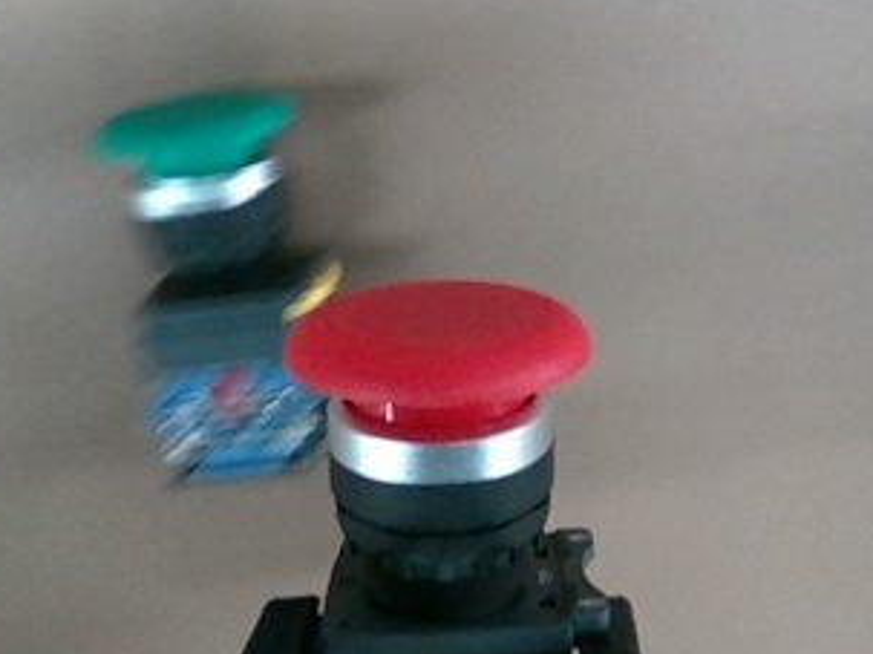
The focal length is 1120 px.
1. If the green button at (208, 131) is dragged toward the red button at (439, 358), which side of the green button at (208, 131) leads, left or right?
Right.
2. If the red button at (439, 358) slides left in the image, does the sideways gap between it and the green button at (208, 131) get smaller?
Yes.
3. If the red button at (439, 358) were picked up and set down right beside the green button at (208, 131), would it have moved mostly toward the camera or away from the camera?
Away from the camera.
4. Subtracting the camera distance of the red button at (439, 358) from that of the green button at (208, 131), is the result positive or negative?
Positive.
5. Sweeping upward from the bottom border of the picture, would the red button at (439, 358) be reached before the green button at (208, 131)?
Yes.
